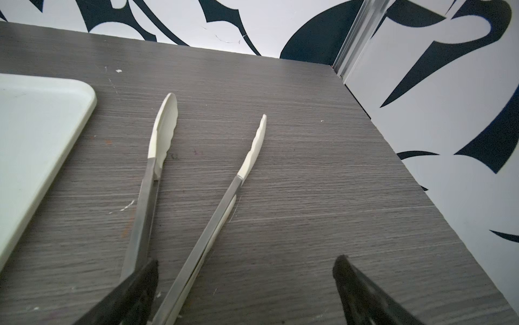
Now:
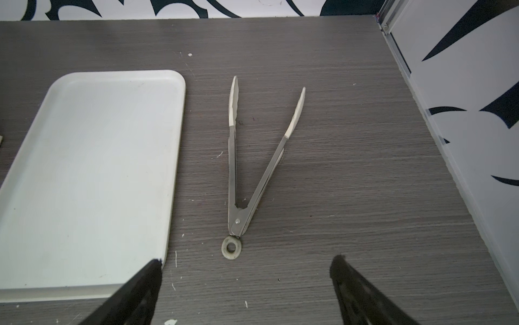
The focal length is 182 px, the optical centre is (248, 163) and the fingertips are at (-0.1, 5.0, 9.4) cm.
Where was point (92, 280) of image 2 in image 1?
out of view
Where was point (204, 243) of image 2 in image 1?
out of view
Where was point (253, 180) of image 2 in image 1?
[180, 253]
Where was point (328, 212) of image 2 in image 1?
[311, 309]
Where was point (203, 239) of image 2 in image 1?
out of view
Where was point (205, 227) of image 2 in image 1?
out of view
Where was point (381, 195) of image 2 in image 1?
[385, 269]
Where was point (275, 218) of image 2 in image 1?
out of view
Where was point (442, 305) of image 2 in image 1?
out of view
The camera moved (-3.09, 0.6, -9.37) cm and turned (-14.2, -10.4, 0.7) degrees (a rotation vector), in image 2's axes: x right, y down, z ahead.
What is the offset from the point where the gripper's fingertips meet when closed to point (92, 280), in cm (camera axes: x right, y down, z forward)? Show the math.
Match in image 1: out of view, so can't triangulate
Estimated depth: about 20.5 cm
Right of the camera: about -17.6 cm
Down from the camera: about 12.3 cm
From the fingertips = (right, down, depth) - fingertips = (-17.6, 12.3, 20.5) - (-0.1, 5.0, 9.4) = (-17.5, 7.3, 11.1) cm
If I closed now, would that point be between the fingertips? no
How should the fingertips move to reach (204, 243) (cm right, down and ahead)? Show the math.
Match in image 1: out of view, so can't triangulate
Estimated depth: about 22.2 cm
Right of the camera: about -5.3 cm
Down from the camera: about 9.1 cm
From the fingertips = (right, down, depth) - fingertips = (-5.3, 9.1, 22.2) - (-0.1, 5.0, 9.4) = (-5.2, 4.1, 12.8) cm
If I closed now, would that point be between the fingertips? no
